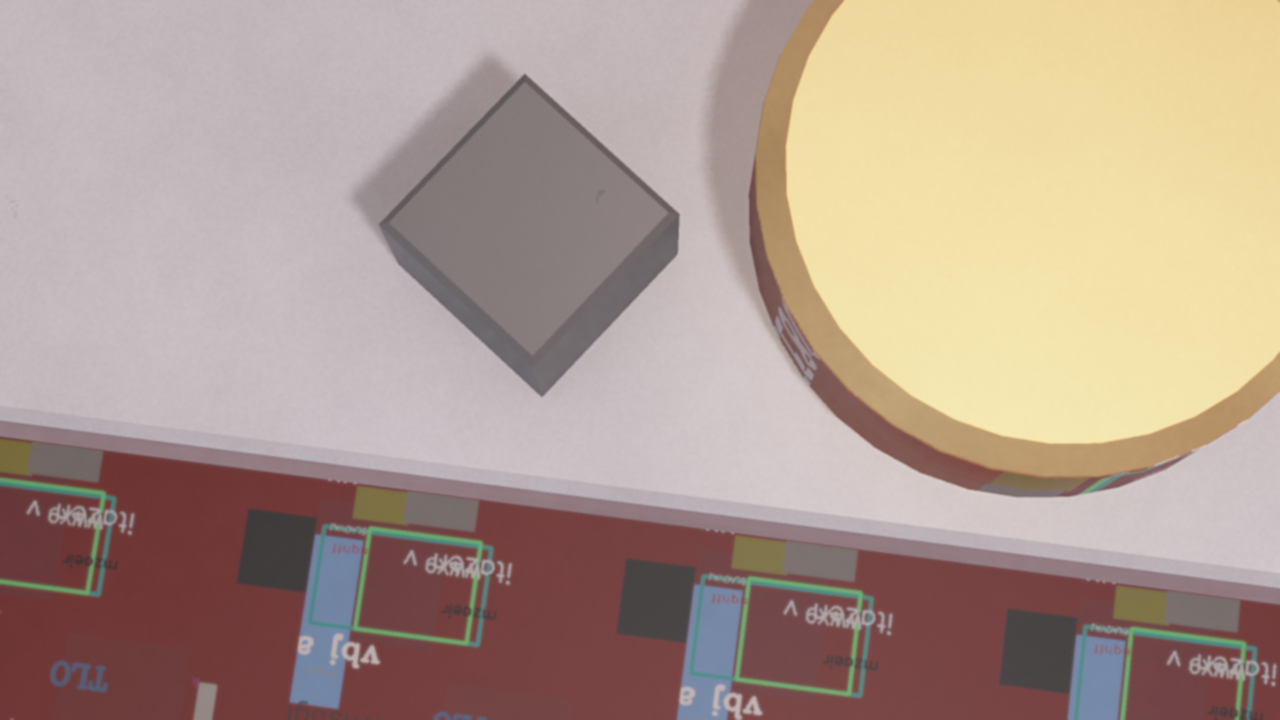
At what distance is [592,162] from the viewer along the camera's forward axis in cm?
35.7

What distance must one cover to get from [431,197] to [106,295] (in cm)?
6.0

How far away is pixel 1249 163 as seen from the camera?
350mm

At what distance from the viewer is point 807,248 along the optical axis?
1.143 feet

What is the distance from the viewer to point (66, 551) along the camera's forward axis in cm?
103.6

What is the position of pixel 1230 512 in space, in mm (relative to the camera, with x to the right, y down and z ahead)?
(88, 23, 379)

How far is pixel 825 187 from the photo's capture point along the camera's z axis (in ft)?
1.15

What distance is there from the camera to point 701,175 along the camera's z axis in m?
0.39

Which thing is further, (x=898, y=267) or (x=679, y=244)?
(x=679, y=244)

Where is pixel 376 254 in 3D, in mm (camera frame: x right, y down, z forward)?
(-40, -16, 386)

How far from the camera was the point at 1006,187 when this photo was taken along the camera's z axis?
0.35m

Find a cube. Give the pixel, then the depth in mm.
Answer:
(533, 234), 356 mm

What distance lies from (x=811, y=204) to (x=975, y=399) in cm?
3.5

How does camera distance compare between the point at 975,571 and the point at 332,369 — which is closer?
the point at 332,369

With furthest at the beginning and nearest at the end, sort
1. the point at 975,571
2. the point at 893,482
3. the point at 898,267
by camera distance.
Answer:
the point at 975,571, the point at 893,482, the point at 898,267

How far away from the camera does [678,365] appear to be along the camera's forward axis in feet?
1.26

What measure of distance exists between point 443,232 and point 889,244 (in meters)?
0.06

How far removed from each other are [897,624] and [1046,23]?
69.4 centimetres
